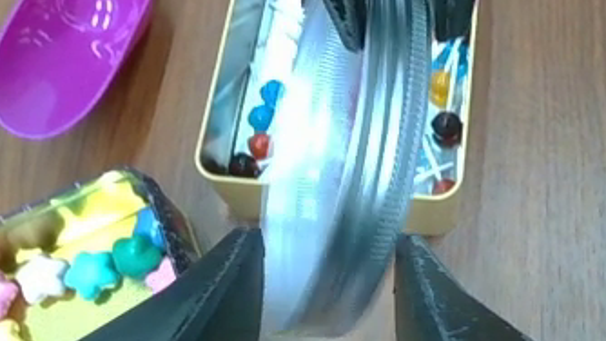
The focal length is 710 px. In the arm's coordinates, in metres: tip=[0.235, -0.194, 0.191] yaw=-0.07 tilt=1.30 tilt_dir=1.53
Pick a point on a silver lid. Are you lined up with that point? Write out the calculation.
Silver lid: pixel (352, 107)
Going straight down, the gripper lands at: (328, 249)
Error right in the image ≈ 0.009 m
Error up in the image ≈ 0.020 m
Image right, in the arm's axes = (cos(yaw), sin(yaw)) = (cos(-0.07), sin(-0.07)) = (0.998, -0.070)
Image up, in the arm's axes = (-sin(yaw), cos(yaw)) = (0.070, 0.998)
Move = error right * image right + error up * image up = 0.009 * (0.998, -0.070) + 0.020 * (0.070, 0.998) = (0.010, 0.019) m
Target = tip + move = (0.235, -0.194) + (0.010, 0.019) = (0.245, -0.175) m
Distance to move = sqrt(0.010^2 + 0.019^2) = 0.021 m
Lined up (within 0.02 m)? 0.021 >= 0.02, so no
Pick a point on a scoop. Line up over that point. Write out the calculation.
Scoop: pixel (78, 17)
Going straight down, the gripper lands at: (328, 249)
Error right in the image ≈ -0.163 m
Error up in the image ≈ 0.179 m
Image right, in the arm's axes = (cos(yaw), sin(yaw)) = (cos(-0.07), sin(-0.07)) = (0.998, -0.070)
Image up, in the arm's axes = (-sin(yaw), cos(yaw)) = (0.070, 0.998)
Move = error right * image right + error up * image up = -0.163 * (0.998, -0.070) + 0.179 * (0.070, 0.998) = (-0.150, 0.190) m
Target = tip + move = (0.235, -0.194) + (-0.150, 0.190) = (0.085, -0.004) m
Distance to move = sqrt((-0.150)^2 + 0.190^2) = 0.242 m
Lined up to begin with (within 0.02 m)? 0.242 >= 0.02, so no
